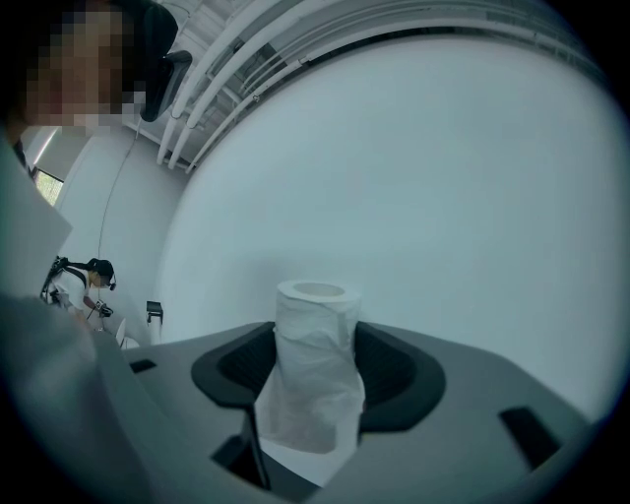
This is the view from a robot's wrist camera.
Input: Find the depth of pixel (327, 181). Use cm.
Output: 18.9 cm.
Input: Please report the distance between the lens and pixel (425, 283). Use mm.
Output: 102 mm.
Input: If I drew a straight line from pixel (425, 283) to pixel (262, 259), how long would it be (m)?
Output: 0.202 m.
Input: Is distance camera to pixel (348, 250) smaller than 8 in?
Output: Yes.
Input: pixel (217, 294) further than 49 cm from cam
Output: No.
